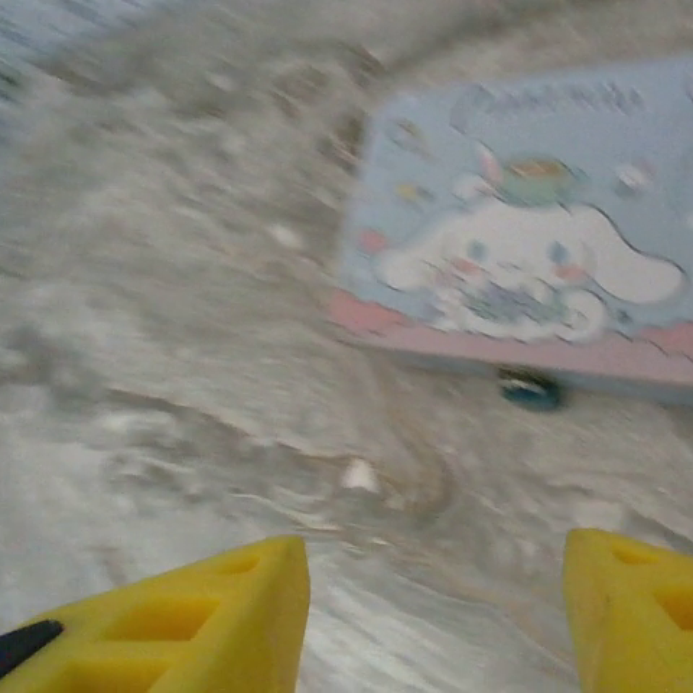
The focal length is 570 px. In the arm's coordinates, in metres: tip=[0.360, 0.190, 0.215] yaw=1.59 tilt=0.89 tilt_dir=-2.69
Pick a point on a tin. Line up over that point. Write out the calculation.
Tin: pixel (543, 260)
Spot straight below the gripper: (629, 548)
Error right in the image ≈ -0.005 m
Error up in the image ≈ 0.109 m
Image right, in the arm's axes = (cos(yaw), sin(yaw)) = (cos(1.59), sin(1.59)) = (-0.019, 1.000)
Image up, in the arm's axes = (-sin(yaw), cos(yaw)) = (-1.000, -0.019)
Move = error right · image right + error up · image up = -0.005 · (-0.019, 1.000) + 0.109 · (-1.000, -0.019) = (-0.109, -0.007) m
Target = tip + move = (0.360, 0.190) + (-0.109, -0.007) = (0.251, 0.183) m
Distance to move = √((-0.109)² + (-0.007)²) = 0.109 m
Lined up to begin with (within 0.02 m)? 0.109 ≥ 0.02, so no
